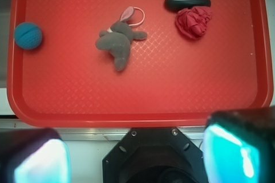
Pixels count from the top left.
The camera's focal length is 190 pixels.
Taking depth into account, the tray at (135, 99) and the ball at (28, 35) are 19.5 centimetres apart.
Side to side, the width of the ball at (28, 35) is about 4.1 centimetres.
Measured from the camera, the tray at (135, 99) is 30.3 centimetres away.
